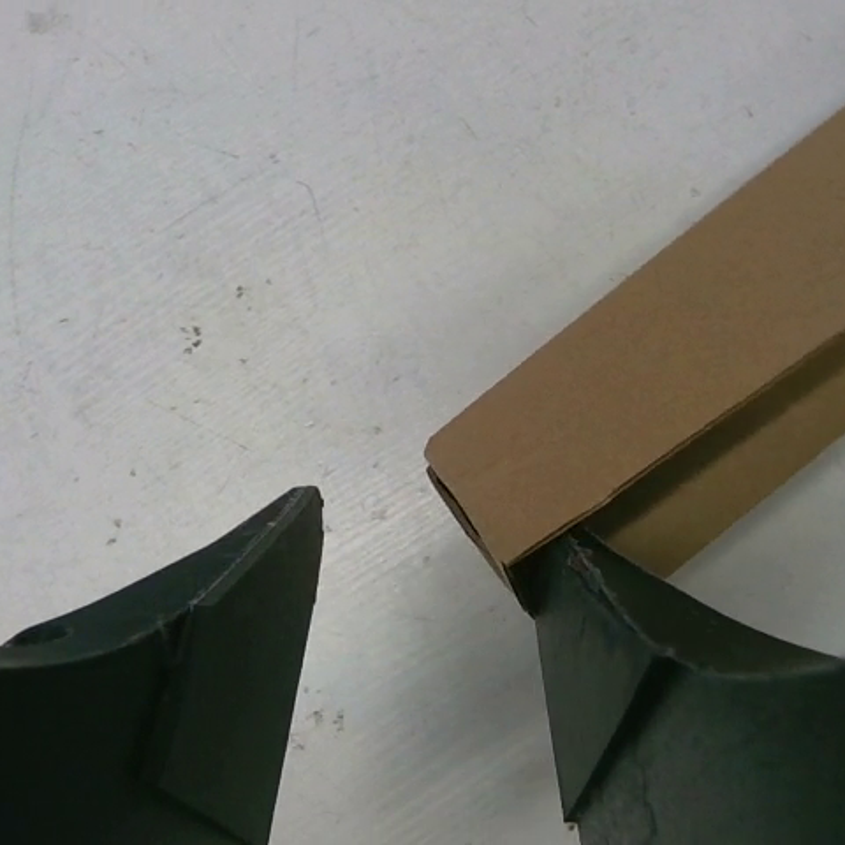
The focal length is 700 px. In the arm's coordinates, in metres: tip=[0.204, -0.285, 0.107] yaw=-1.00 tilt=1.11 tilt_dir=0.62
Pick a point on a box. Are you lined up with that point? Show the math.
Box: pixel (652, 423)
Where the gripper would land if lowered straight down: (462, 539)
Error right in the picture ≈ 0.047 m
Error up in the picture ≈ 0.015 m
Picture right, in the arm's axes = (cos(yaw), sin(yaw)) = (cos(-1.00), sin(-1.00)) = (0.540, -0.841)
Picture up, in the arm's axes = (-sin(yaw), cos(yaw)) = (0.841, 0.540)
Move = error right * picture right + error up * picture up = 0.047 * (0.540, -0.841) + 0.015 * (0.841, 0.540) = (0.038, -0.031) m
New position = tip + move = (0.204, -0.285) + (0.038, -0.031) = (0.242, -0.316) m
Length of the move = sqrt(0.038^2 + (-0.031)^2) = 0.049 m
Lined up (within 0.02 m)? 0.049 >= 0.02, so no
